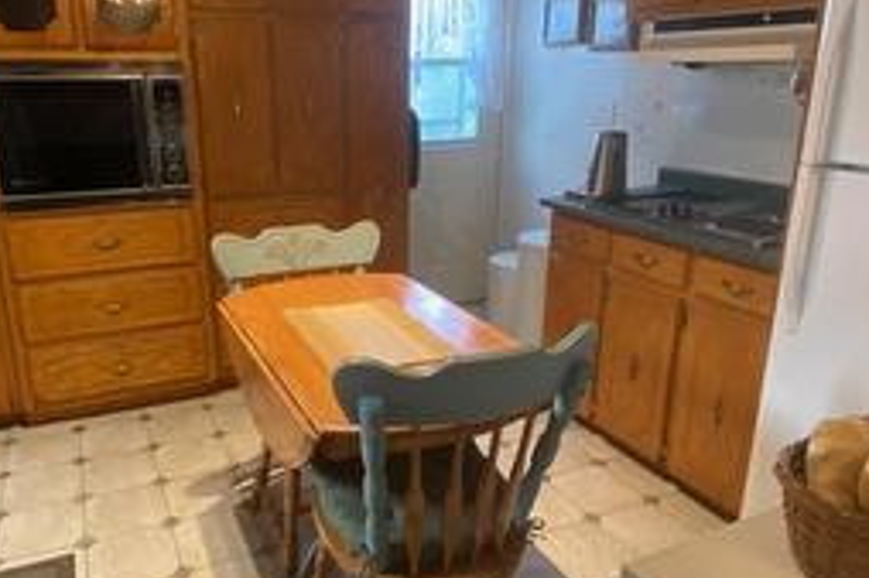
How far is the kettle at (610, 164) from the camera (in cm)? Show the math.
Endpoints: (610, 128), (605, 200)
Physical size ~ 29.8 cm
Size in pixels = sqrt((610 - 605)**2 + (200 - 128)**2) = 72 px
Focal length ~ 730 px
Depth = focal length * physical size / size in pixels = 730 * 29.8 / 72 = 302.1 cm
